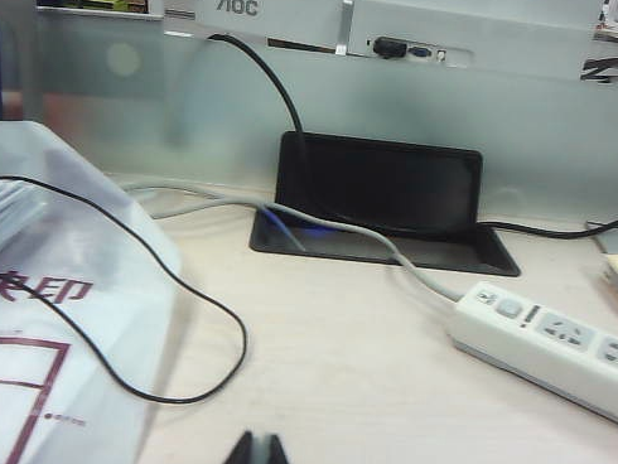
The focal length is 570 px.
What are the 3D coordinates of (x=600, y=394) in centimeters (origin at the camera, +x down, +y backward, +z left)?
(10.6, -37.7, -19.0)

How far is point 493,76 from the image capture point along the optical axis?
60.8 cm

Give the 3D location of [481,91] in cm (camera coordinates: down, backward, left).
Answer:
(-15.3, -61.6, -18.7)

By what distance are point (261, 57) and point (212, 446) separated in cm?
41.0

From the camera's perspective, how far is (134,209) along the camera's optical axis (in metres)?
0.467

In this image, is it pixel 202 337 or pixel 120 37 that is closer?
pixel 202 337

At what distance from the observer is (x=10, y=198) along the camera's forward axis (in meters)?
0.407

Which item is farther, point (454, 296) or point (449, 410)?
point (454, 296)

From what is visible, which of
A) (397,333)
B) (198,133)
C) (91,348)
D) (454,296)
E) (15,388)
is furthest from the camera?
(198,133)

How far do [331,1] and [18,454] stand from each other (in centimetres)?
65.3

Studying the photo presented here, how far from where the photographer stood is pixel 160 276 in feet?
1.384

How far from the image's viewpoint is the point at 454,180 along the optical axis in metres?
0.631

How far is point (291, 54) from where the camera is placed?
59.8 cm

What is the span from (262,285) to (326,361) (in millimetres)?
105

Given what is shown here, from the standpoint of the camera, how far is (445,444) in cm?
34.9

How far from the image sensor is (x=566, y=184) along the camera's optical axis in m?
0.664

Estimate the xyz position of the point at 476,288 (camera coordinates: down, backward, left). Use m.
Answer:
(0.044, -0.450, -0.131)

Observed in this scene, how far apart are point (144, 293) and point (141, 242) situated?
0.050m

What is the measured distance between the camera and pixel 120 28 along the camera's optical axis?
59.2cm

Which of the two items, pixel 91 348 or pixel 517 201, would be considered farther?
pixel 517 201

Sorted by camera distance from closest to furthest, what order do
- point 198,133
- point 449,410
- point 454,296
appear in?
point 449,410 < point 454,296 < point 198,133

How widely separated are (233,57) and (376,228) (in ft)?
0.775

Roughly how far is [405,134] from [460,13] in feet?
0.679
